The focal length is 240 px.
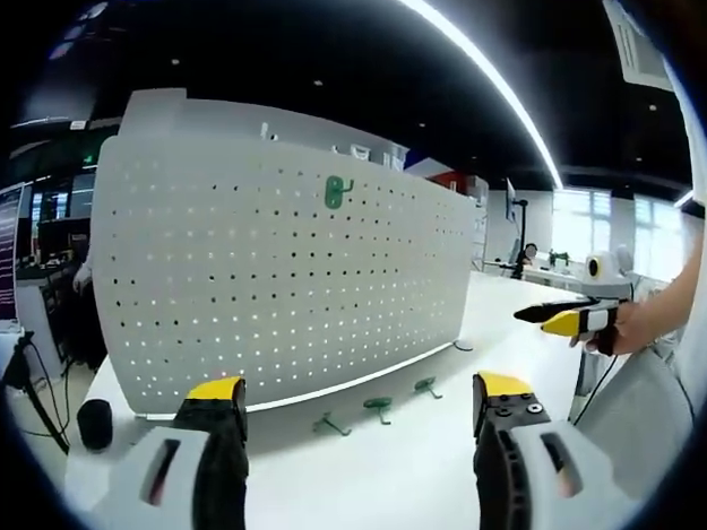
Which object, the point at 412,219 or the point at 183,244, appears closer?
the point at 183,244

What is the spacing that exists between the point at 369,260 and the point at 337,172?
13.9cm

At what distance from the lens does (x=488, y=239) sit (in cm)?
484.8

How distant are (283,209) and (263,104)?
295.7cm

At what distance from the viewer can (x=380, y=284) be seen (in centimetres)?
38.5

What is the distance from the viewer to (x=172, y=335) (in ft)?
0.711

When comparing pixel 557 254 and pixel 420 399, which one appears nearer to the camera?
pixel 420 399

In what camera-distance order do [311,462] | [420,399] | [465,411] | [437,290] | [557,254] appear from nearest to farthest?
[311,462] < [465,411] < [420,399] < [437,290] < [557,254]

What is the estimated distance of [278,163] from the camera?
26.3 cm

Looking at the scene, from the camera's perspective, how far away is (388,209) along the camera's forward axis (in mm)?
370

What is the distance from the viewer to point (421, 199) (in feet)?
1.347

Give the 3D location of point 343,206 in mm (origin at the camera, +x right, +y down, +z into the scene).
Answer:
(-14, -81, 323)

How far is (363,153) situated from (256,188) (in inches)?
107.97

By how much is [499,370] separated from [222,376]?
1.731 ft

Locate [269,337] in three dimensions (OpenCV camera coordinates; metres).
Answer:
(-0.111, 0.095, 0.292)

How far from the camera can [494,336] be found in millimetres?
601

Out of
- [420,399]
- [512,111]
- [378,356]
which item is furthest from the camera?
[512,111]

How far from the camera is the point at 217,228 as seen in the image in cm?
23.7

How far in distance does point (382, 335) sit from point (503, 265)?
1.986 metres

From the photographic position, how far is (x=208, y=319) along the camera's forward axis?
243mm

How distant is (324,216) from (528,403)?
0.295 m

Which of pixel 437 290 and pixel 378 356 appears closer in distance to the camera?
pixel 378 356

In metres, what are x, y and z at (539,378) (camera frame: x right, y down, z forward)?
(0.402, 0.245, 0.359)
